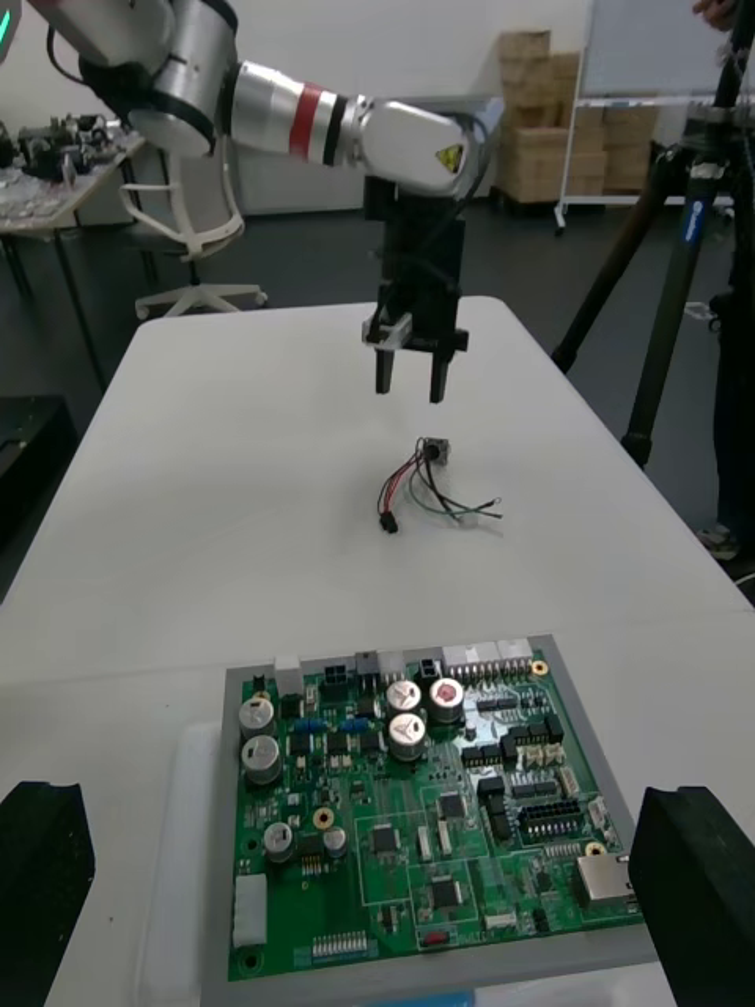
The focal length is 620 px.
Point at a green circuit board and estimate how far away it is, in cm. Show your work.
Position in the image: (475, 834)
Edges: (236, 826), (592, 776)
Span in the image = √((592 − 236)² + (826 − 776)²) = 359 px
Real span ≈ 17.1 cm
Depth = focal length × real span ÷ span in the image = 620 × 17.1 ÷ 359 = 29.5 cm
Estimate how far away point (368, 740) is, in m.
0.31
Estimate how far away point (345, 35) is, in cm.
391.8
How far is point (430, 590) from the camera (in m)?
0.59
